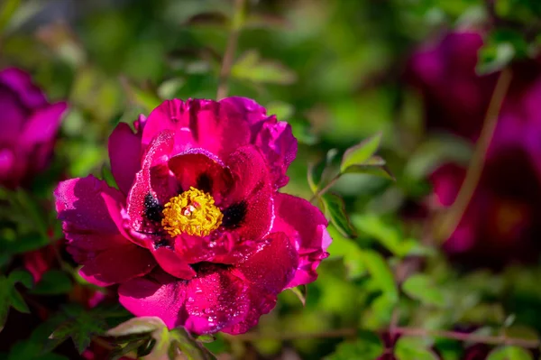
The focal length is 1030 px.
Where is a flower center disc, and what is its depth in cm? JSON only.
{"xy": [191, 214], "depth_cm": 59.2}
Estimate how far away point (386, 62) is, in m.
1.132
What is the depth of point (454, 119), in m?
0.918
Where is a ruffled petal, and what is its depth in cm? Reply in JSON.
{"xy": [187, 299], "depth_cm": 54.9}
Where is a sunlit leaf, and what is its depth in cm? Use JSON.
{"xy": [261, 69], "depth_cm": 69.1}
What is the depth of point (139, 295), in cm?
54.4
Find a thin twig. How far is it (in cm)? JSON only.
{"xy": [475, 161], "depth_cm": 80.5}
